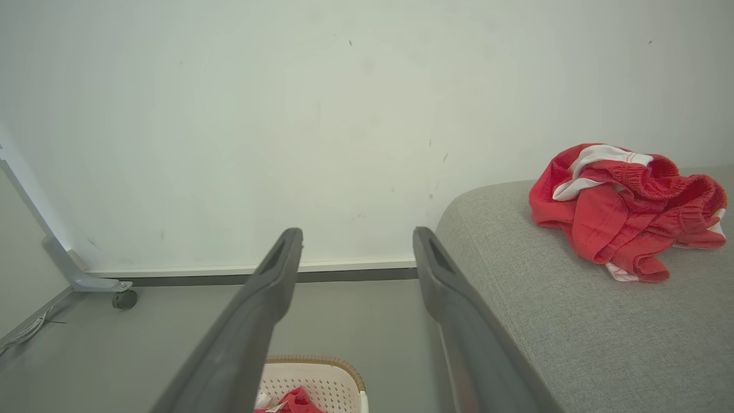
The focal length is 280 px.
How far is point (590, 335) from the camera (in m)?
0.225
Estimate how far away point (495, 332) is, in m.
0.065
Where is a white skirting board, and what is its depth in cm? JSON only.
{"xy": [386, 264], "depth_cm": 75.4}
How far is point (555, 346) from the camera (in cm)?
23.3
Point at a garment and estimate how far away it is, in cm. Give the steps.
Position in the image: (612, 195)
Edge pixels: (606, 265), (654, 154)
Span in pixels = √((654 - 606)² + (265 - 154)²) = 121 px
Real span ≈ 11.9 cm
Depth = focal length · real span / span in pixels = 280 · 11.9 / 121 = 27.5 cm
